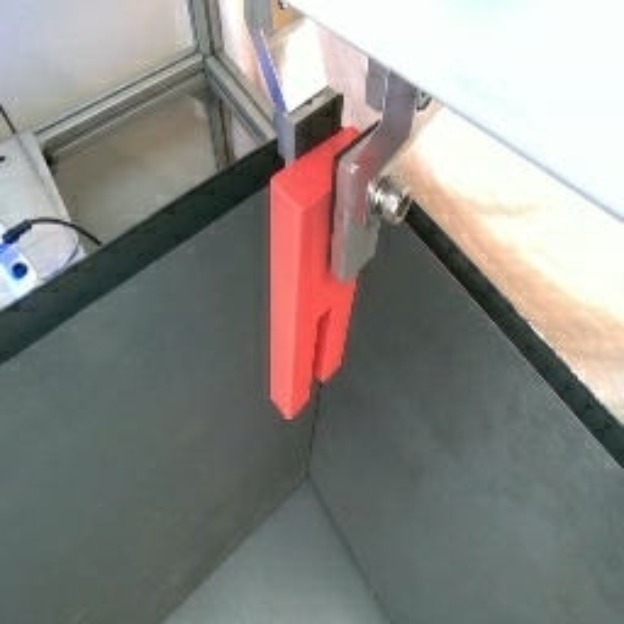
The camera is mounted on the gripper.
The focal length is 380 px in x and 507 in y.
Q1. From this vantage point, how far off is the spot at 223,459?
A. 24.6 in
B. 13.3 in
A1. B

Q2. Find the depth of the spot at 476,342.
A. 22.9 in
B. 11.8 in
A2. B

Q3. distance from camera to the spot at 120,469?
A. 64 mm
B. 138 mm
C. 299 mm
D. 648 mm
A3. C

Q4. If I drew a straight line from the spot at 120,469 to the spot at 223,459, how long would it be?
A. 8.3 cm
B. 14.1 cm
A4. A

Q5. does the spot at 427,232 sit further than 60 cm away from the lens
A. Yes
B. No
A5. B

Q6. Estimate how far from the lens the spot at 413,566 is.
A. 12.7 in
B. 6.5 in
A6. A

